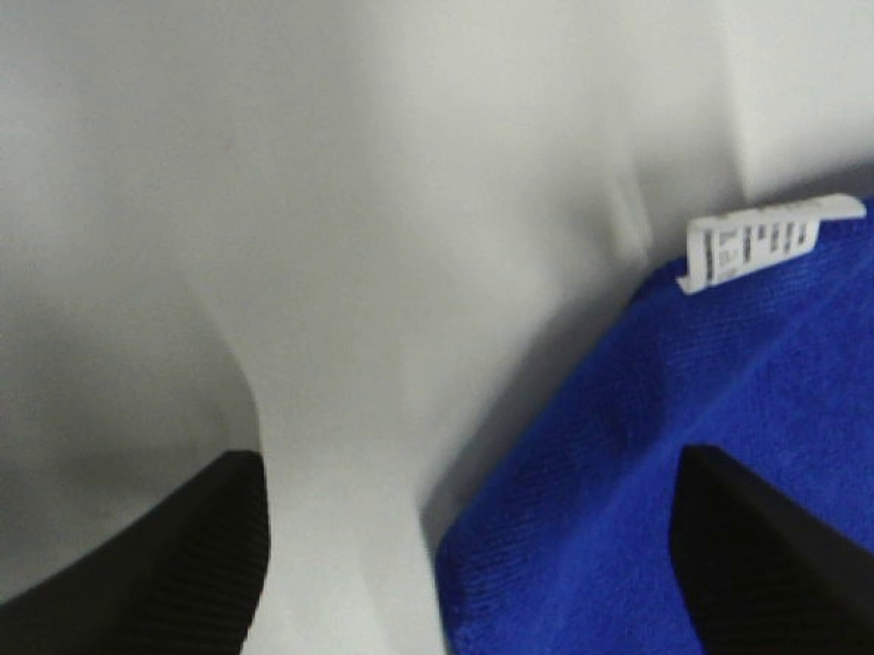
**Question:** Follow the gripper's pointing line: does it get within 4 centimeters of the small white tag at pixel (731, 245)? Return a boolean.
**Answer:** false

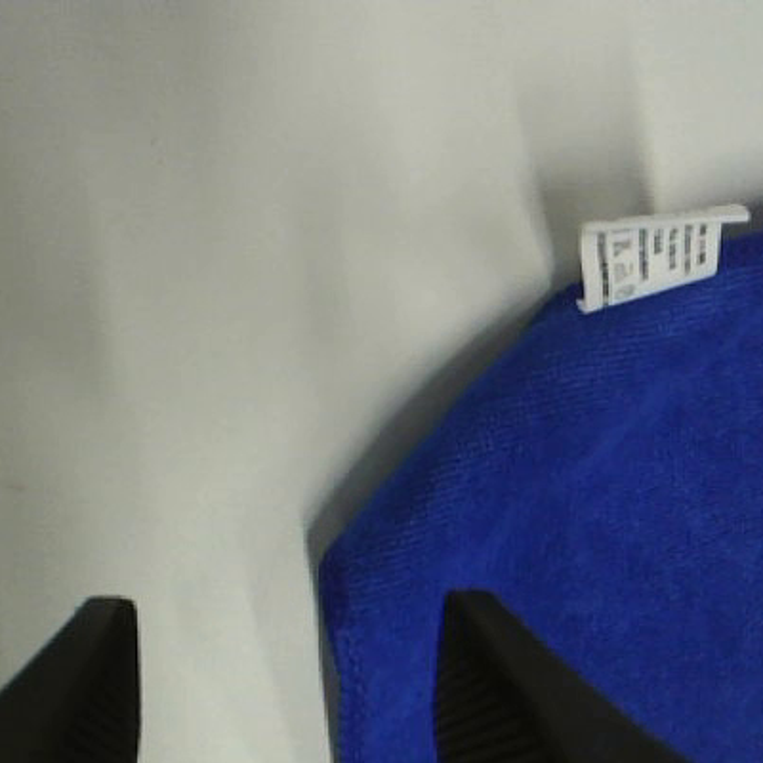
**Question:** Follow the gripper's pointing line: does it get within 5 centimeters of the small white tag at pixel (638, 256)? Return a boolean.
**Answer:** false

